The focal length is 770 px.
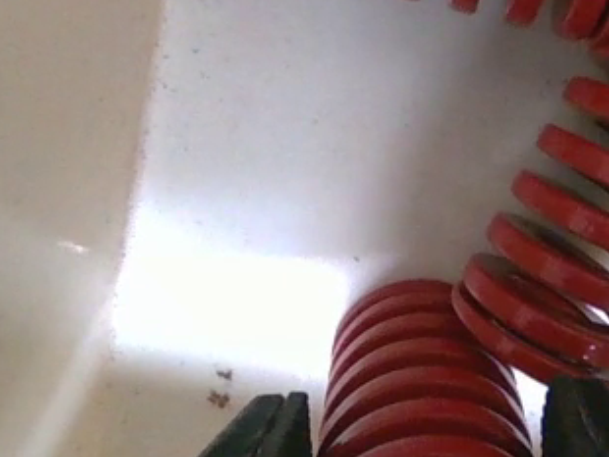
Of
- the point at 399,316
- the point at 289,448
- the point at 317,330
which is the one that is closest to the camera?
the point at 289,448

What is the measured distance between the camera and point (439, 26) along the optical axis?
0.11 metres

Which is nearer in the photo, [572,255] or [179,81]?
[572,255]

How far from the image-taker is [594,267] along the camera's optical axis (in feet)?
0.32

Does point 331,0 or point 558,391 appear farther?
point 331,0

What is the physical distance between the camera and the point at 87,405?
5.44 inches

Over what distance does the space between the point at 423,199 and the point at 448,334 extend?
26 millimetres

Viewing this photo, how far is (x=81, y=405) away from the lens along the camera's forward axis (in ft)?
0.45

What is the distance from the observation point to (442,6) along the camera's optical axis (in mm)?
113

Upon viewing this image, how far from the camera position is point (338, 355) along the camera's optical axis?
114 mm

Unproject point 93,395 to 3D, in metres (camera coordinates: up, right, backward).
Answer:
(-0.028, -0.035, -0.138)

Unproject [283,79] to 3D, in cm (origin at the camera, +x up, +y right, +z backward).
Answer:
(2.3, -0.3, -11.9)

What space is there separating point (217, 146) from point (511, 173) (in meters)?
0.05

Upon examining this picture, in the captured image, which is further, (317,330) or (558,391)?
(317,330)

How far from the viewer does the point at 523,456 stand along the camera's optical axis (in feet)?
0.28

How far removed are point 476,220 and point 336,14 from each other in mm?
40

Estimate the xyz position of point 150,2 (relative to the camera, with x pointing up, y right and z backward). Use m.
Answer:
(0.033, -0.022, -0.112)

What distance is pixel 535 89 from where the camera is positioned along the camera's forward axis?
0.377 feet

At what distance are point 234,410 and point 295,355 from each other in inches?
0.59

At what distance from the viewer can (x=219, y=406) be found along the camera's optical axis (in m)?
0.14

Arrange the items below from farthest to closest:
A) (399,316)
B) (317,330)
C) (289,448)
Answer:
(317,330), (399,316), (289,448)

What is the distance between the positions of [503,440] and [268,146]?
6.0 centimetres

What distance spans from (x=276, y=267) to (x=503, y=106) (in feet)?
0.15
